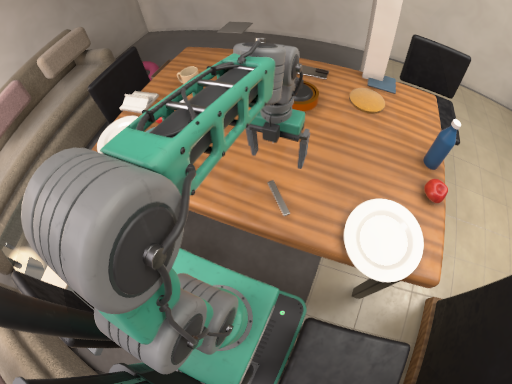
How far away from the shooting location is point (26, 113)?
5.674ft

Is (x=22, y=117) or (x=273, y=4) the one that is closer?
(x=22, y=117)

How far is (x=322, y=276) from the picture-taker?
137.4 centimetres

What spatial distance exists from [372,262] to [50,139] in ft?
8.169

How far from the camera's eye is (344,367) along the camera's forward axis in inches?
29.13

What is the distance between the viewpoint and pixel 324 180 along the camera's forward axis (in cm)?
80.3

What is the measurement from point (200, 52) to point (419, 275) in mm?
1479

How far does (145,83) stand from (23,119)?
5.100 feet

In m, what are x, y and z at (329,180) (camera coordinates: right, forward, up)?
(0.236, 0.802, 0.037)

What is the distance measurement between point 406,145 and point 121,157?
970 millimetres

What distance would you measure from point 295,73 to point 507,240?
2157mm

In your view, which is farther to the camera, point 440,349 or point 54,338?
point 54,338

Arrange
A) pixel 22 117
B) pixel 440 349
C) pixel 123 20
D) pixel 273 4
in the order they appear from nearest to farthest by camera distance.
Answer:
pixel 440 349 < pixel 22 117 < pixel 273 4 < pixel 123 20

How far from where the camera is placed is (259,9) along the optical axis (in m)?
2.588

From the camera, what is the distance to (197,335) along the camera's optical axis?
0.266 m

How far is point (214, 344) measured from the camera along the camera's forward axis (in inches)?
13.82

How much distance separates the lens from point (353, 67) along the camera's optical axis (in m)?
2.359

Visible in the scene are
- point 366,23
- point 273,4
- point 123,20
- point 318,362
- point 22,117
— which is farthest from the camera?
point 123,20

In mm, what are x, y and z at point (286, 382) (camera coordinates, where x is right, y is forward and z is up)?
(109, 735, -679)

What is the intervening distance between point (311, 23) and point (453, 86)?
1896 millimetres

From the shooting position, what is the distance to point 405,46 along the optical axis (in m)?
2.239

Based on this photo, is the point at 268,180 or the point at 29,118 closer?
the point at 268,180

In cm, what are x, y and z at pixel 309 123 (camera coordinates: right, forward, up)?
(20.3, 93.4, 25.9)
